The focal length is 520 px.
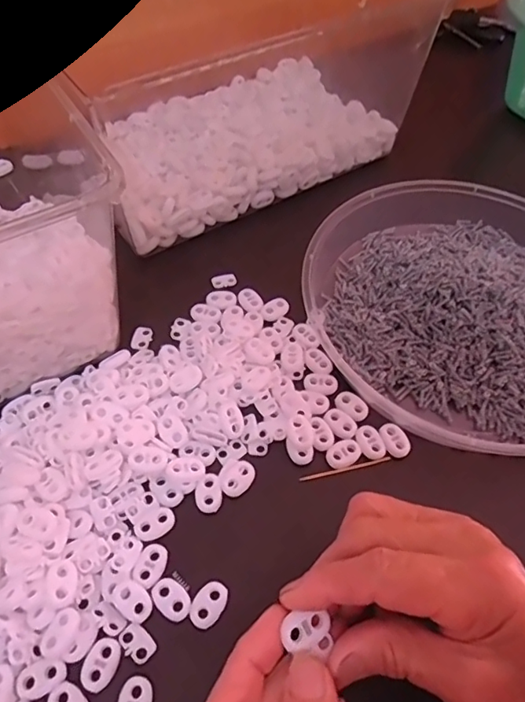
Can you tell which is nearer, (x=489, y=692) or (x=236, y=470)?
(x=489, y=692)

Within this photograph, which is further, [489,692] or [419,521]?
[419,521]

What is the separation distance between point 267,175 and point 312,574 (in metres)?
0.320

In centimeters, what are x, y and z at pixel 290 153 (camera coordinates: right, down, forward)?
(2.4, -16.6, 44.0)

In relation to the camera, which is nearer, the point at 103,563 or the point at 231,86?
the point at 103,563

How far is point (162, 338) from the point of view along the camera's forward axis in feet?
1.216

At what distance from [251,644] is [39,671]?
114 mm

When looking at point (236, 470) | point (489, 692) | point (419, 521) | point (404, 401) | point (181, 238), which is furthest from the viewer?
point (181, 238)

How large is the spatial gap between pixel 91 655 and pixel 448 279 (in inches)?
12.16

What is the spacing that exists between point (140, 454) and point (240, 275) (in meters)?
0.214

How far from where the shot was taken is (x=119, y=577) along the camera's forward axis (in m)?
0.277

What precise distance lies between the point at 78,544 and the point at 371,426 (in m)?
0.184

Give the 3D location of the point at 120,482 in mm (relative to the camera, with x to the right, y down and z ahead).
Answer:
(-82, 76, 304)

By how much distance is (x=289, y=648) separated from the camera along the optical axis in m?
0.215

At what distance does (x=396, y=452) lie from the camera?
0.325 metres

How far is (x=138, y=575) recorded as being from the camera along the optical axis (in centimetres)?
27.8

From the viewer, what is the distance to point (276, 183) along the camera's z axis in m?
0.442

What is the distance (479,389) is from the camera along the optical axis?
345 millimetres

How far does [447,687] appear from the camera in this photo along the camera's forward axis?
0.197 meters

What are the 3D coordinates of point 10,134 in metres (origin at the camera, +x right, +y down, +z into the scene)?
(-0.224, -0.193, 0.466)

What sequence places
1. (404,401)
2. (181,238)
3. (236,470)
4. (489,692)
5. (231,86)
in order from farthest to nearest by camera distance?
(231,86) → (181,238) → (404,401) → (236,470) → (489,692)

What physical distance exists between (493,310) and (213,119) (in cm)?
30.4

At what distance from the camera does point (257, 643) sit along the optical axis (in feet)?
0.700
